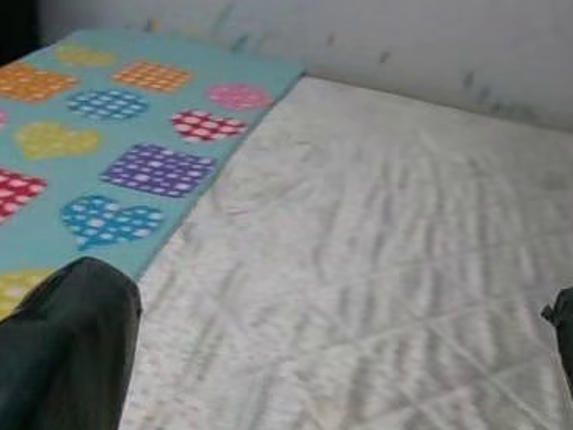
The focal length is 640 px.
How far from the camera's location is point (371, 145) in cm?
113.2

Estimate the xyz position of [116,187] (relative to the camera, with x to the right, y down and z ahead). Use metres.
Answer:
(-0.231, -0.036, 0.883)

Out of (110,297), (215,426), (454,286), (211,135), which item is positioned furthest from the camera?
(211,135)

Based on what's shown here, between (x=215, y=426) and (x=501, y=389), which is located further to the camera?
(x=501, y=389)

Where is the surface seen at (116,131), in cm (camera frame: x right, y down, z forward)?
(-26.8, -13.2, 103.2)

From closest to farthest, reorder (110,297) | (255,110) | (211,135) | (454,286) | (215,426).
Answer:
1. (110,297)
2. (215,426)
3. (454,286)
4. (211,135)
5. (255,110)

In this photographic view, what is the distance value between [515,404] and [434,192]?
451 millimetres

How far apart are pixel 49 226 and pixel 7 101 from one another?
383mm

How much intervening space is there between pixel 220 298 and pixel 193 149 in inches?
15.09

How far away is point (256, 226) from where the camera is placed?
83.8 centimetres

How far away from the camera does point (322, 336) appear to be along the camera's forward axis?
2.156 ft

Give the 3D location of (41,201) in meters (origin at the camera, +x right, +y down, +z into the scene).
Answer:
(-0.313, -0.016, 0.826)

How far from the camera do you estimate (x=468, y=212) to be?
0.955m

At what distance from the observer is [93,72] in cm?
122.6

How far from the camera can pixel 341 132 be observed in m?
1.164

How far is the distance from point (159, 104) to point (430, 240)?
557 mm

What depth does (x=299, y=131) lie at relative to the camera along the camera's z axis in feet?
3.753

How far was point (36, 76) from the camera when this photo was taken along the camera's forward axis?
45.91 inches

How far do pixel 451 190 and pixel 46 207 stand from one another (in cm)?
60.0

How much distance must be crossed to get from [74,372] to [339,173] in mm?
955

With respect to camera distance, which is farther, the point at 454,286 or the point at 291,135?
the point at 291,135

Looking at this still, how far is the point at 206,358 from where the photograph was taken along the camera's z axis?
1.995 ft

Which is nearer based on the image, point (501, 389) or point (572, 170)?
point (501, 389)
